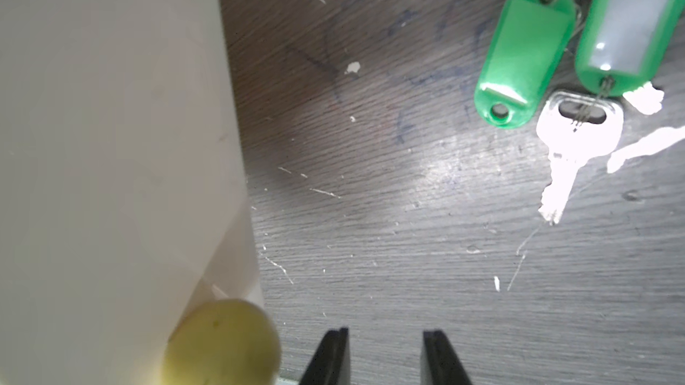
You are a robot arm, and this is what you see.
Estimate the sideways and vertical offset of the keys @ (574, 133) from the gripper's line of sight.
Right by 2.4 in and up by 1.3 in
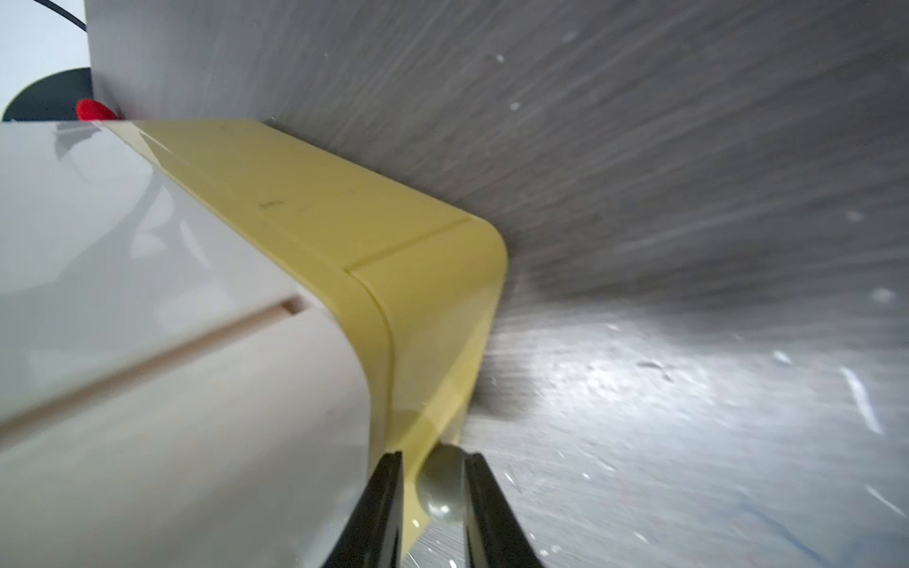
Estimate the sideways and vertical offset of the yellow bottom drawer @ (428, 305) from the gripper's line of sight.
Left by 0.2 in and up by 1.7 in
